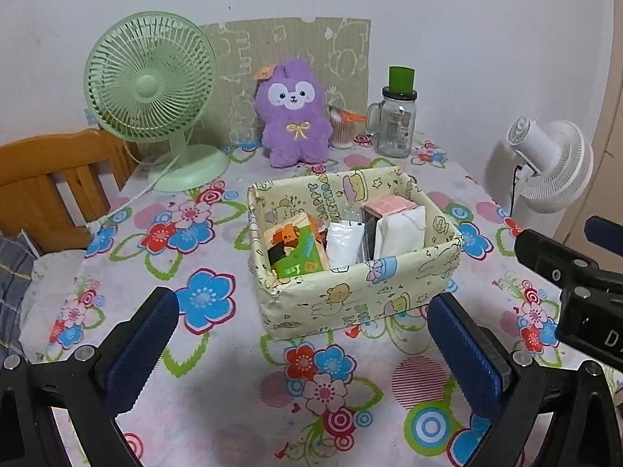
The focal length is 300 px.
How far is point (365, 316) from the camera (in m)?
0.28
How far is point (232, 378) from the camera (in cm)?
24.8
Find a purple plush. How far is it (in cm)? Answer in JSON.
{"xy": [291, 100], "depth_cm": 54.9}
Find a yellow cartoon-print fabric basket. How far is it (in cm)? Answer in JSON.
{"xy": [358, 293], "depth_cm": 24.5}
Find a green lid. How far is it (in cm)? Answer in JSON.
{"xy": [401, 78], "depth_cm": 51.9}
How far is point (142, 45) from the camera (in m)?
0.34
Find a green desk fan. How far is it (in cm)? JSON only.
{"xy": [150, 78], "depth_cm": 36.2}
